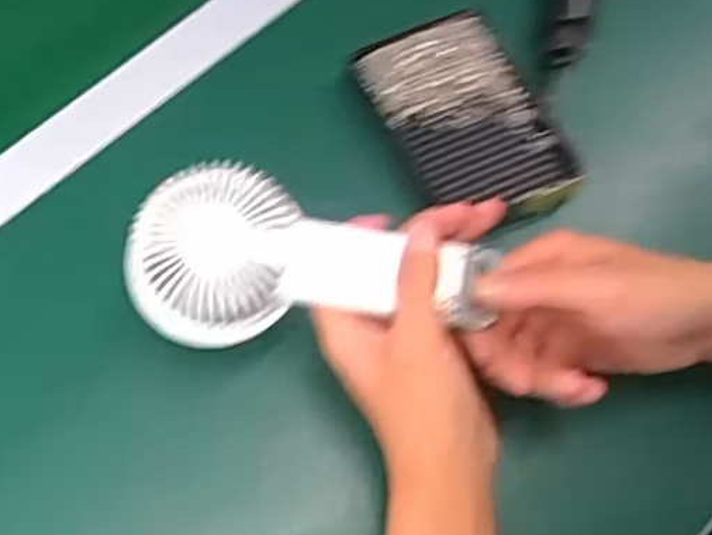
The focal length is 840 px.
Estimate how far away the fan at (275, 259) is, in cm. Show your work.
Opposite edges: (123, 256), (501, 256)
Physical size ~ 19.1 cm
Apparent size = 501 - 123 = 378 px
Distance = focal length * physical size / apparent size = 840 * 19.1 / 378 = 42.4 cm
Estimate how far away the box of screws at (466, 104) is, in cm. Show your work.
Opposite edges: (418, 26), (529, 218)
Physical size ~ 13.9 cm
Apparent size = sqrt((529 - 418)**2 + (218 - 26)**2) = 222 px
Distance = focal length * physical size / apparent size = 840 * 13.9 / 222 = 52.6 cm
